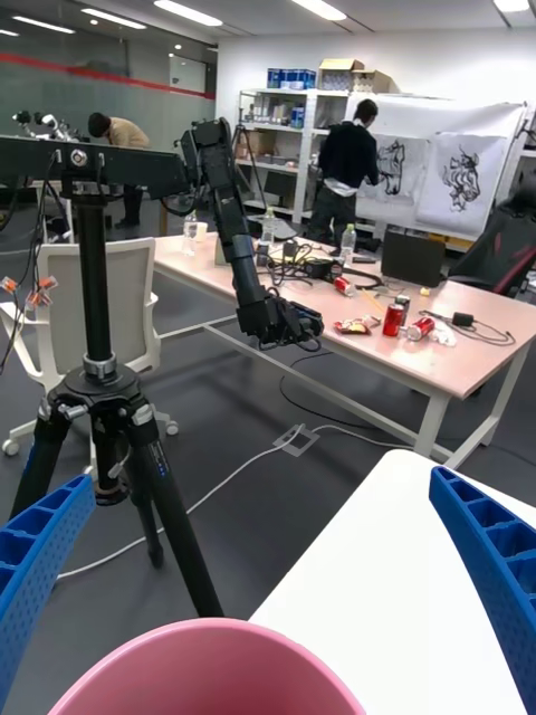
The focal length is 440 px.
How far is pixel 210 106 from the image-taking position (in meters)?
7.492

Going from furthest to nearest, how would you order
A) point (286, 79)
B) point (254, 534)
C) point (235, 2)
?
point (286, 79), point (235, 2), point (254, 534)

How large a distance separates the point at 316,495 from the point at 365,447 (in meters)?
0.439

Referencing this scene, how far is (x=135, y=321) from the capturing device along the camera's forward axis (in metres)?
1.797

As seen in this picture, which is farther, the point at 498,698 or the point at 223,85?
the point at 223,85

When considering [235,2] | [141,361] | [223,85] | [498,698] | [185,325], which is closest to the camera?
[498,698]

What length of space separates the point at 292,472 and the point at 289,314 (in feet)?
4.753

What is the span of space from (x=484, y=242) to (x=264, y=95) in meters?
5.702

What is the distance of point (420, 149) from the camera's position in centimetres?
530.7

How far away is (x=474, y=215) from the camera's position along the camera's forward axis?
5222mm

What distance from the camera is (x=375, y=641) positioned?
0.458 metres

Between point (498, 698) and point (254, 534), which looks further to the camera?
point (254, 534)

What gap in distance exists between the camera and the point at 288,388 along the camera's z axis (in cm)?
256.4

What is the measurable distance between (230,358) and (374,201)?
4024 mm

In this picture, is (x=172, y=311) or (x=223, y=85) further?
(x=223, y=85)

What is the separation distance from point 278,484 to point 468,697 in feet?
4.771

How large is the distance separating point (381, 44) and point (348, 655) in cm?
751.5

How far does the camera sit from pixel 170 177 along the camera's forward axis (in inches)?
19.25

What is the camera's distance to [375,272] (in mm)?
2158

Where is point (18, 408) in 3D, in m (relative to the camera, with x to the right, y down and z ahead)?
(-1.219, 0.241, 2.147)

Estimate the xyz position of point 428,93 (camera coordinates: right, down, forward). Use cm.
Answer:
(223.3, -365.2, 594.3)

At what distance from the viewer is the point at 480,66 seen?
5.563m

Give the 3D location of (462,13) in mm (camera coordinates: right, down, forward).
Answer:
(2381, -4168, 5231)
